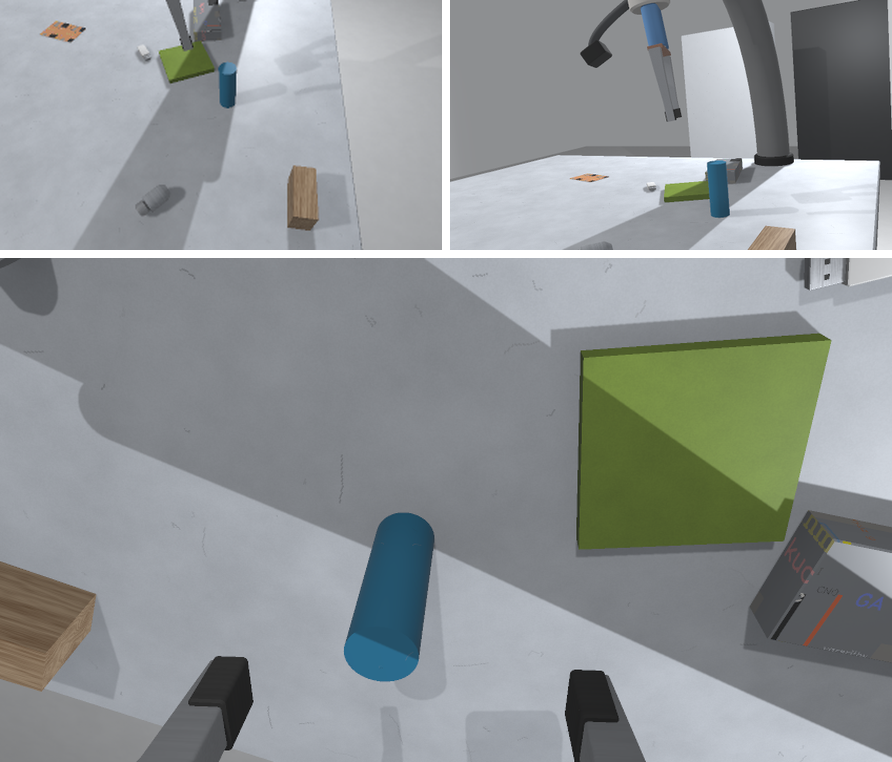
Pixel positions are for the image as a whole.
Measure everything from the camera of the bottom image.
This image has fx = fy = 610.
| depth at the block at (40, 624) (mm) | 295 |
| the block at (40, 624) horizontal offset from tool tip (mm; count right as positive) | -193 |
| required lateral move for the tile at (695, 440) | right |
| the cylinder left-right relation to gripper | left |
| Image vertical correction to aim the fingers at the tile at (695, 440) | up |
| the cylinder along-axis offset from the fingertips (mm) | 86 |
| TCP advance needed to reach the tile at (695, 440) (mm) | 130 |
